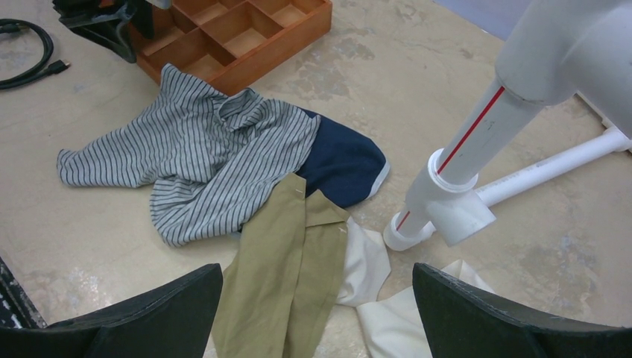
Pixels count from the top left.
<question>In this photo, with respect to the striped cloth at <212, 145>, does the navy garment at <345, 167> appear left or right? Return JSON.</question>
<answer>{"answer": "right"}</answer>
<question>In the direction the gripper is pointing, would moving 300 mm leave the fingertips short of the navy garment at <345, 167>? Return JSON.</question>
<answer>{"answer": false}</answer>
